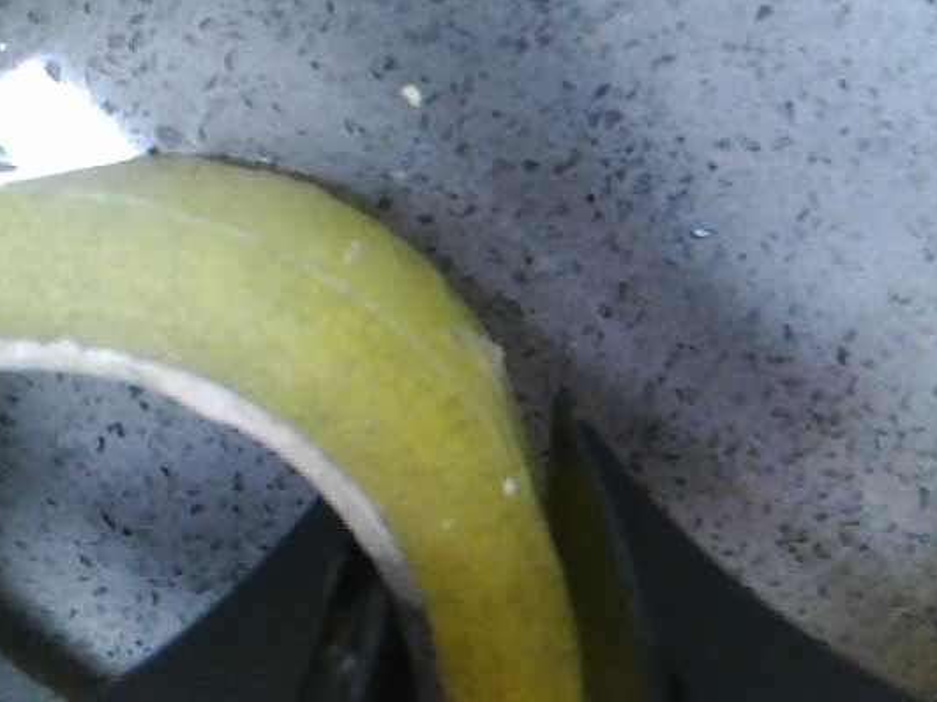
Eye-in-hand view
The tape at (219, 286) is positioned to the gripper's left.
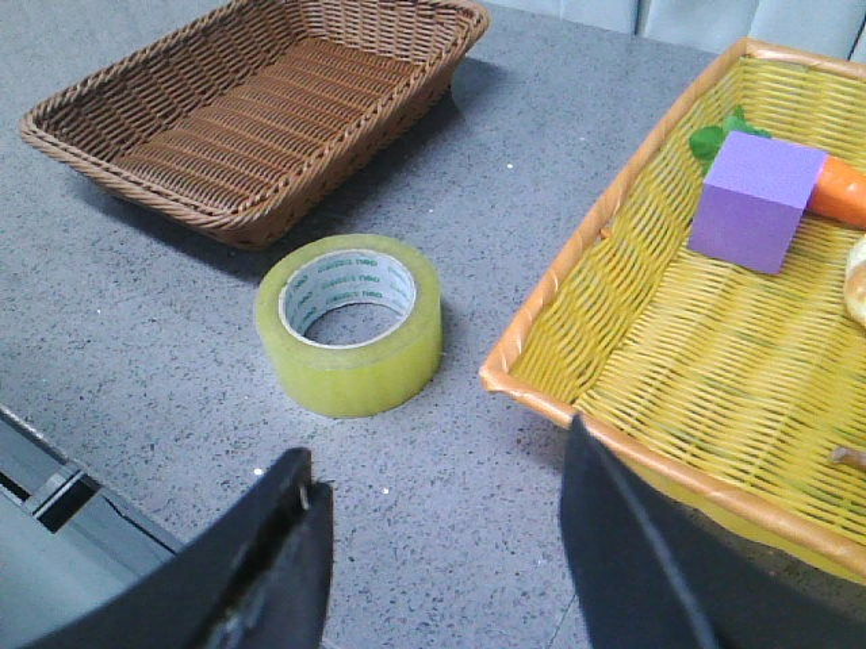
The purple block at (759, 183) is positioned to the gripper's right.
